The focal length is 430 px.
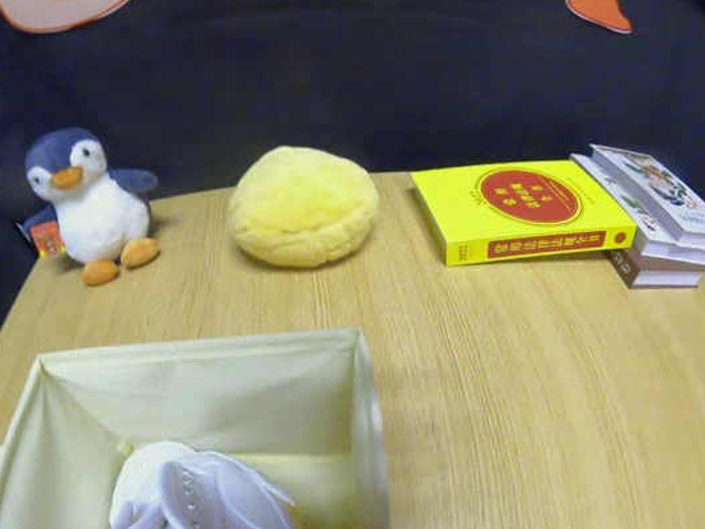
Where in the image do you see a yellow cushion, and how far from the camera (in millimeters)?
(302,207), 446 millimeters

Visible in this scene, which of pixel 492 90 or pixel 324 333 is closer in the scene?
pixel 324 333

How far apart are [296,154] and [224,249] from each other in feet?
0.551

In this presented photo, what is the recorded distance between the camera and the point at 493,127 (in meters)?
0.720

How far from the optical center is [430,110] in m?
0.701

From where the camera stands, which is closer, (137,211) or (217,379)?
(217,379)

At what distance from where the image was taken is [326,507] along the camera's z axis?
0.276 metres

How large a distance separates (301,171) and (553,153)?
54.5 cm

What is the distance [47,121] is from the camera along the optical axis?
65.0 centimetres

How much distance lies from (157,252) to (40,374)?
34.6 centimetres

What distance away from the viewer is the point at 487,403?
0.370 meters

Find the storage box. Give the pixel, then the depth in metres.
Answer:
(68, 427), 0.220 metres

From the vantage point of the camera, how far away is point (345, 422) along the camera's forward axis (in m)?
0.269

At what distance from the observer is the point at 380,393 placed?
0.379m

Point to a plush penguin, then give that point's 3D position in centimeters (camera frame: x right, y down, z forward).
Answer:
(86, 207), at (-31.0, -9.6, 45.6)

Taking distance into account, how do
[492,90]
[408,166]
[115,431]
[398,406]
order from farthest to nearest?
[408,166]
[492,90]
[398,406]
[115,431]

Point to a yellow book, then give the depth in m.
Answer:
(520, 210), 0.529 m

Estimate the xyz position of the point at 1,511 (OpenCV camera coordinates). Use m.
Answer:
(-0.184, 0.145, 0.138)

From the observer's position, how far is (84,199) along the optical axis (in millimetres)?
451

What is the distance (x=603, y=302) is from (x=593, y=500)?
0.274 m

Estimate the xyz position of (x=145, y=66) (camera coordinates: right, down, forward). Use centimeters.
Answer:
(-30.5, -40.7, 60.7)
